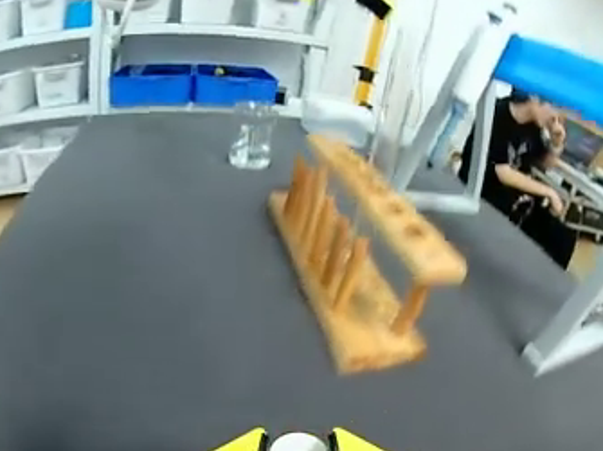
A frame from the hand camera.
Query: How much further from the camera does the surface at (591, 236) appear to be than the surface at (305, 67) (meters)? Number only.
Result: 0.747
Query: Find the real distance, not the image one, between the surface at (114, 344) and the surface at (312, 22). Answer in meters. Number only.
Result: 2.324
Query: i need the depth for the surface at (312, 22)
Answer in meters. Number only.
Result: 2.113
